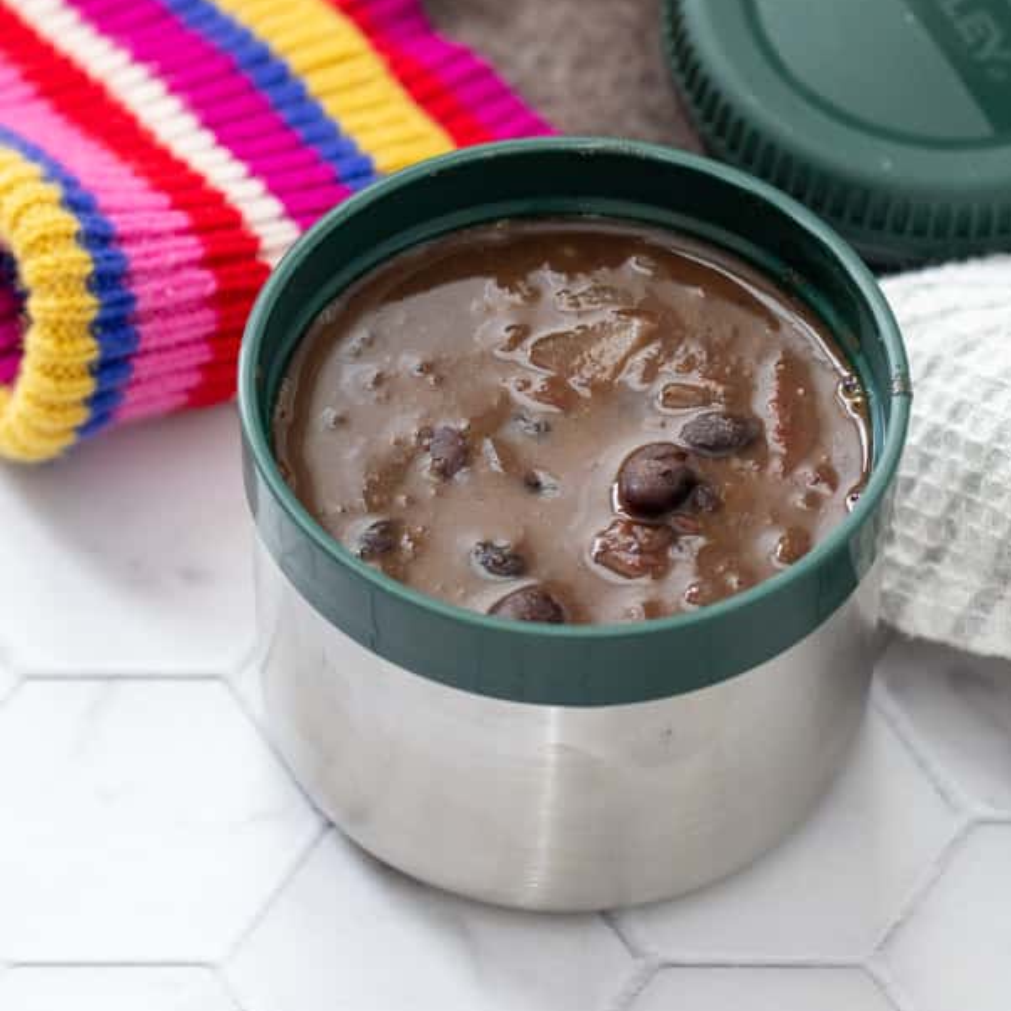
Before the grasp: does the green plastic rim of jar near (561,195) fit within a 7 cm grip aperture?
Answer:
no
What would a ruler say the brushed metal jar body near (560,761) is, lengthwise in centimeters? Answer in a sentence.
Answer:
That's around 8.7 cm.
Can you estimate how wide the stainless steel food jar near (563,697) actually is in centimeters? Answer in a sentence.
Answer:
I'd put it at 9.6 cm.
